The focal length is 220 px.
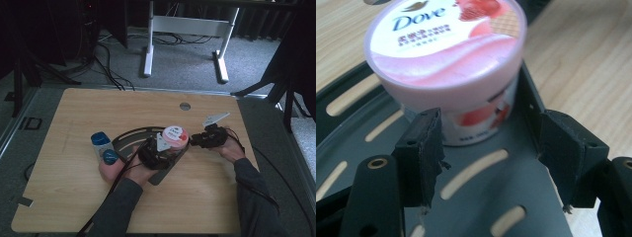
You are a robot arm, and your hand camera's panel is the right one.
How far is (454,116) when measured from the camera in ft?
0.407

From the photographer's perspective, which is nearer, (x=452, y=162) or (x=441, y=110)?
(x=441, y=110)

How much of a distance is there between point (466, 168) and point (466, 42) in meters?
0.086

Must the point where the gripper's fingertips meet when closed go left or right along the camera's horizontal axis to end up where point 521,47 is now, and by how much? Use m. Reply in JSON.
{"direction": "right", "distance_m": 0.018}

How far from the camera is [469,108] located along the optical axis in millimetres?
120

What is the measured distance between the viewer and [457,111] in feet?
0.393

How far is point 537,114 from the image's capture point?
0.134 metres

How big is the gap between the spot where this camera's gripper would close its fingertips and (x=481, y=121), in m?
0.026

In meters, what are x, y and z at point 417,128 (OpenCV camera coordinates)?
(-0.022, 0.004, 0.084)

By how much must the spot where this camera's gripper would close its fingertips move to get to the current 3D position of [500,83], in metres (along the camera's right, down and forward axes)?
(0.006, -0.027, 0.004)

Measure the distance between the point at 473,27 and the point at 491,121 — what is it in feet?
0.197

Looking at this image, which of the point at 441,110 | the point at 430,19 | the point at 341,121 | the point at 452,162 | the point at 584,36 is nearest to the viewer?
the point at 441,110

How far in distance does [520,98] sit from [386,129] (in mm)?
113

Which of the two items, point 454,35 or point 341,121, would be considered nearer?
point 454,35

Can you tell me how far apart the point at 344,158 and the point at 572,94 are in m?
0.192

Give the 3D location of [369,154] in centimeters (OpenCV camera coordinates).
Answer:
(-8.2, 2.8, 16.7)

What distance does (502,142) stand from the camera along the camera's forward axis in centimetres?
16.2

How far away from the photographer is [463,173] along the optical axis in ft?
0.502

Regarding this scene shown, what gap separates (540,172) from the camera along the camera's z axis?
147mm

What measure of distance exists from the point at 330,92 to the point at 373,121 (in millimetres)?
39

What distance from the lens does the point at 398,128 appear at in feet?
0.580

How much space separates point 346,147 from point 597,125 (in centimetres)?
19.8

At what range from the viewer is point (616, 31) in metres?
0.216

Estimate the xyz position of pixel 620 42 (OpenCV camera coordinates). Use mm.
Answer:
(143, -75, 209)

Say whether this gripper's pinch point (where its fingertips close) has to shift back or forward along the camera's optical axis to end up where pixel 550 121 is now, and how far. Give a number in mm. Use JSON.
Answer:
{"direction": "back", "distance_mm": 20}

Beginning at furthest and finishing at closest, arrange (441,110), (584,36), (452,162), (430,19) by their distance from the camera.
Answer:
(584,36)
(452,162)
(430,19)
(441,110)

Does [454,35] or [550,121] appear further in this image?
[454,35]
